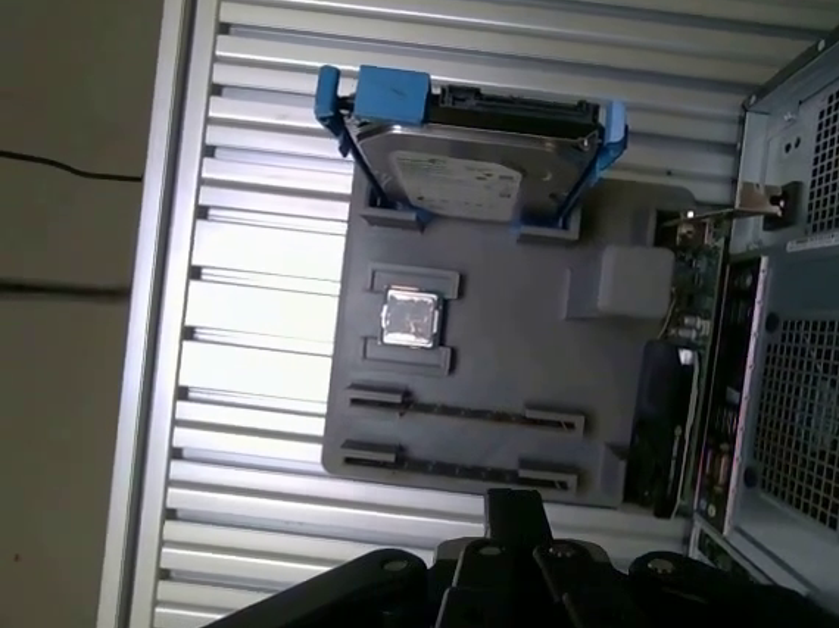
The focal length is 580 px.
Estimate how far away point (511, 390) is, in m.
0.367
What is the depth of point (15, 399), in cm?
117.0
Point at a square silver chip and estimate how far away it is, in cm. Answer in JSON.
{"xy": [409, 315], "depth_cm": 35.6}
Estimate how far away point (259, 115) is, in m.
0.372
